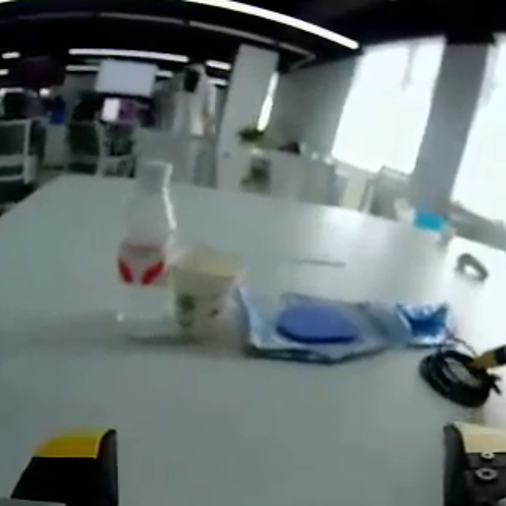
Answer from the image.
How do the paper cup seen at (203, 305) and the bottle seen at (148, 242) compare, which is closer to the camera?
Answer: the bottle
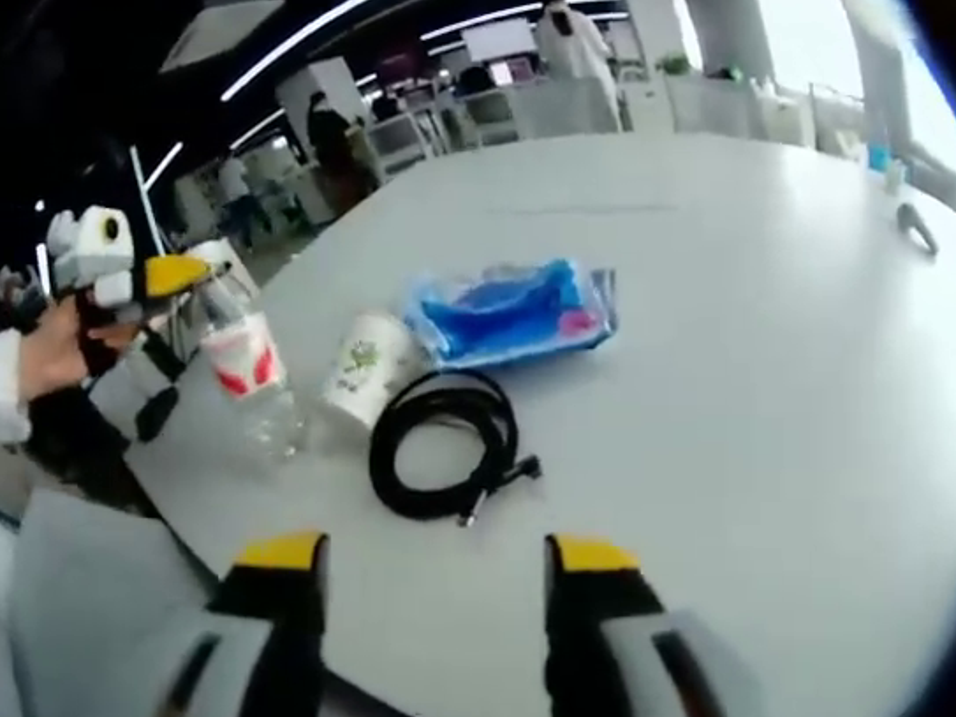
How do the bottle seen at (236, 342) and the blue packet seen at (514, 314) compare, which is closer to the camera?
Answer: the bottle
